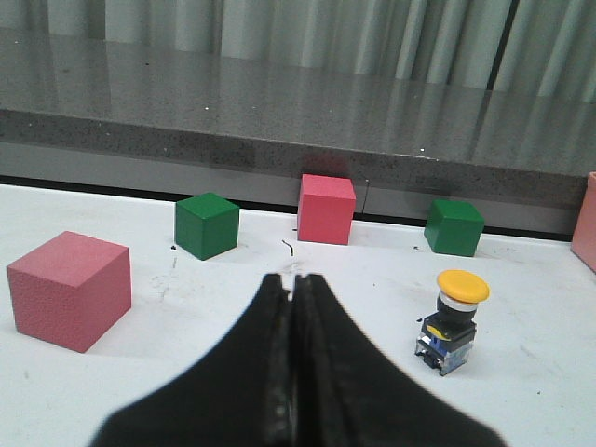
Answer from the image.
Can I get the width of the pink cube located at <69, 284>? Give it in millimeters. Format: JSON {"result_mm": 93}
27 mm wide hole, the green cube located at <208, 219> pass or not
Format: JSON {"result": false}
How far does the camera sit from the pink cube located at <69, 284>? Give it in millimeters. Format: JSON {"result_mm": 313}
Quick one: depth of the green cube located at <208, 219>? Give it in millimeters. Format: JSON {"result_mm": 448}
